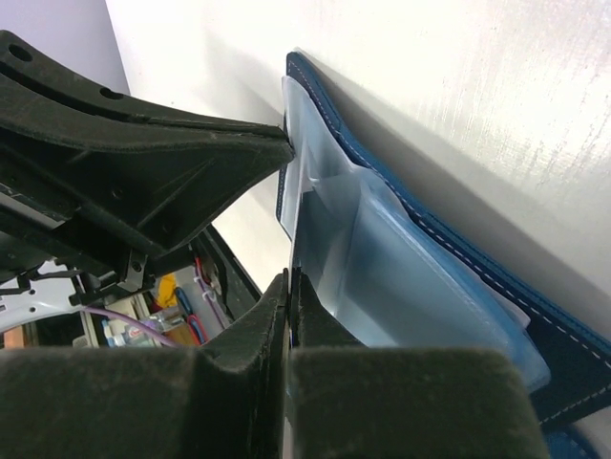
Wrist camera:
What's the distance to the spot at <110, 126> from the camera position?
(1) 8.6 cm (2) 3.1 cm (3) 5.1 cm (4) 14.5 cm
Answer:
4
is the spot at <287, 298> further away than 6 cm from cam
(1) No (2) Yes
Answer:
2
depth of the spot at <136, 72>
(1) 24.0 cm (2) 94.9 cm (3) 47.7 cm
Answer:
3
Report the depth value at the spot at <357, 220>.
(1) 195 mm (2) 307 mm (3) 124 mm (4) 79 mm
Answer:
3
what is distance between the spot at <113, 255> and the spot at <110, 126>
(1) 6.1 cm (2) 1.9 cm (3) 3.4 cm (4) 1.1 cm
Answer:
1
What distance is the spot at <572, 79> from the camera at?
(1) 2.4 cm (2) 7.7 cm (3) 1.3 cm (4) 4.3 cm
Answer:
2
